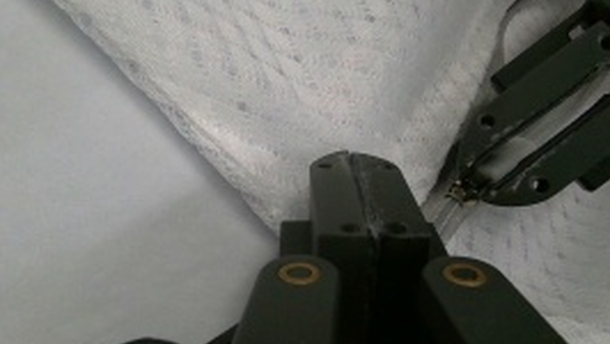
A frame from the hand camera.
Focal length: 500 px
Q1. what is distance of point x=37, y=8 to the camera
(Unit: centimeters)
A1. 10.1 cm

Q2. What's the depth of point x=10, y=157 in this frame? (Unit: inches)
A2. 3.6 in

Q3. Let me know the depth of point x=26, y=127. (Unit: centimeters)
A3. 9.4 cm

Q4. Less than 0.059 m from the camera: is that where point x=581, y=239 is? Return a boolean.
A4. false

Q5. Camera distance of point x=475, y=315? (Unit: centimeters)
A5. 6.0 cm

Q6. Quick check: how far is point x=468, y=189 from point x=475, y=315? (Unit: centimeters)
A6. 5.7 cm

